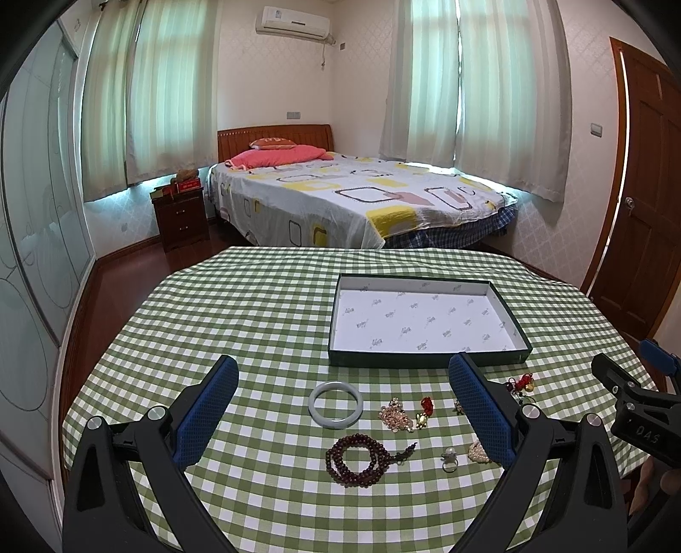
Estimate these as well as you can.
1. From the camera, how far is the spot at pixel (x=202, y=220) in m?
2.0 metres
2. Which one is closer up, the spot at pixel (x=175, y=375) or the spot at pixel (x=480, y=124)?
the spot at pixel (x=175, y=375)
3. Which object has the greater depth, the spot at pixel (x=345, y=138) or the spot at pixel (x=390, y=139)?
the spot at pixel (x=345, y=138)
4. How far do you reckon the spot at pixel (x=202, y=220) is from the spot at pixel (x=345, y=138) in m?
1.8 metres
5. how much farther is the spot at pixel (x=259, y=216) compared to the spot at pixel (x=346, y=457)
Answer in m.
1.1 metres
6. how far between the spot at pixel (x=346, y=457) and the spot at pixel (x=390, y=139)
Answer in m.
2.4 metres
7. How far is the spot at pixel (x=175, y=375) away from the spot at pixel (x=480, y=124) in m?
2.1 metres
